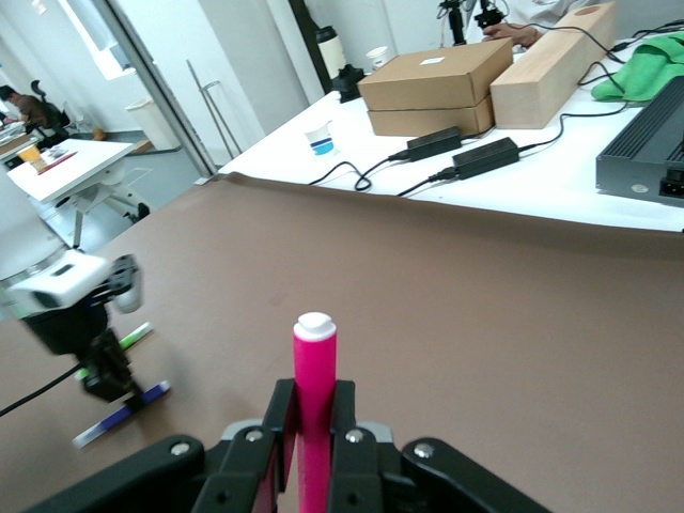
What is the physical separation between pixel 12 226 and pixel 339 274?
1.324 ft

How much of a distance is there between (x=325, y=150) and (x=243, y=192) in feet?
0.760

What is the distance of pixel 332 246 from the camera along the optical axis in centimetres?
70.9

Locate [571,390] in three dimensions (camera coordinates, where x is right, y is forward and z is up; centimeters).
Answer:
(21.0, 38.0, -12.3)

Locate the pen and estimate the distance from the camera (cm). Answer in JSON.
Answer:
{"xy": [314, 369], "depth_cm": 14.6}

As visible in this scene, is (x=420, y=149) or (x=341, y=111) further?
(x=341, y=111)

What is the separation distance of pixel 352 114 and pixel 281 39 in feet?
5.210

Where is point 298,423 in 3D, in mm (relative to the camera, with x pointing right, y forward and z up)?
(-17, 156, -63)

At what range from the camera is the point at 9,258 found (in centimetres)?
40.9

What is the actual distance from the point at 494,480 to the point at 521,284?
43.8 cm

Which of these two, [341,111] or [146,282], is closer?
[146,282]

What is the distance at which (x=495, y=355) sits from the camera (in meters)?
0.437

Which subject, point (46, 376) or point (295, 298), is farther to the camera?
point (46, 376)

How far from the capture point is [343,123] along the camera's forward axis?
1.165 meters

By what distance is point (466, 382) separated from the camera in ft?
1.390

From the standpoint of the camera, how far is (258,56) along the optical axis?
2372mm

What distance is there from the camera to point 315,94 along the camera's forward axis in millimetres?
2526

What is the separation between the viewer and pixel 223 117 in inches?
102.49
